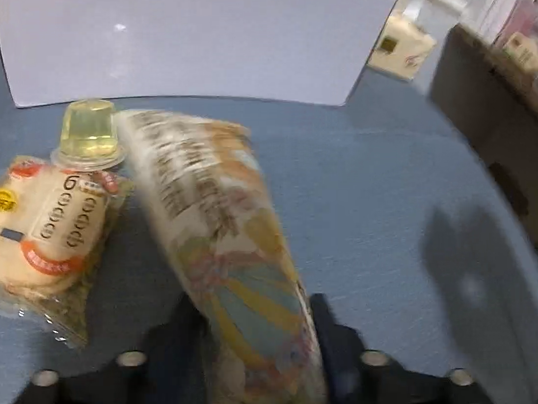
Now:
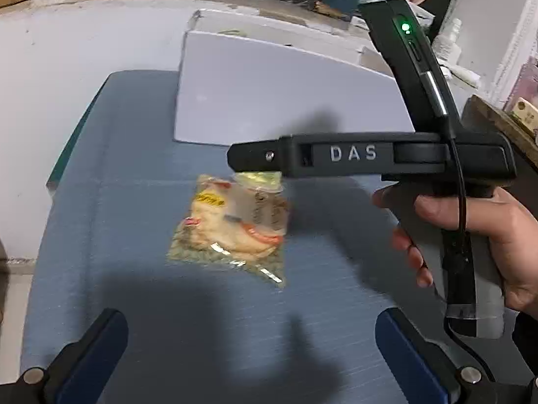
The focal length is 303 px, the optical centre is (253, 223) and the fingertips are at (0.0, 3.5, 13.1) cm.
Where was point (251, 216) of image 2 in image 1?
[42, 225]
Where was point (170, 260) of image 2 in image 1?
out of view
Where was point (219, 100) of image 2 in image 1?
[48, 41]
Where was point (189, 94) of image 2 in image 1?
[11, 44]
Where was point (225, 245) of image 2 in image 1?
[0, 280]
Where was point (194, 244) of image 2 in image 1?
out of view
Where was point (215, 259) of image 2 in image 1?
out of view
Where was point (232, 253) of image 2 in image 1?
[13, 290]
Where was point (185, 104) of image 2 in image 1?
[11, 58]
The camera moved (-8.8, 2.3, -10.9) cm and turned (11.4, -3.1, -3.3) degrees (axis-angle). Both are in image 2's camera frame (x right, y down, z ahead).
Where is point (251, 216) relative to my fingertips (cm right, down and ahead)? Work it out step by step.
Same point in image 1: (42, 225)
Lens distortion: too large to triangulate
Depth ~ 22.4 cm
Right of the camera = (x - centre x) * depth / focal length = (251 - 253) * 22.4 / 303 = -0.1 cm
Down from the camera = (y - centre y) * depth / focal length = (216 - 223) * 22.4 / 303 = -0.5 cm
Offset = (right, down, depth) - fingertips = (-0.1, -0.5, 22.4) - (0.0, 3.5, 13.1) = (-0.1, -4.0, 9.3) cm
Would closing now pinch that exact spot? no
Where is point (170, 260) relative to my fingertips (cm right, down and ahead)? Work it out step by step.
Same point in image 1: out of view, so can't triangulate
Depth ~ 20.3 cm
Right of the camera ~ -5.8 cm
Down from the camera ~ 2.6 cm
Offset = (right, down, depth) - fingertips = (-5.8, 2.6, 20.3) - (0.0, 3.5, 13.1) = (-5.8, -0.9, 7.2) cm
Would closing now pinch that exact spot? no
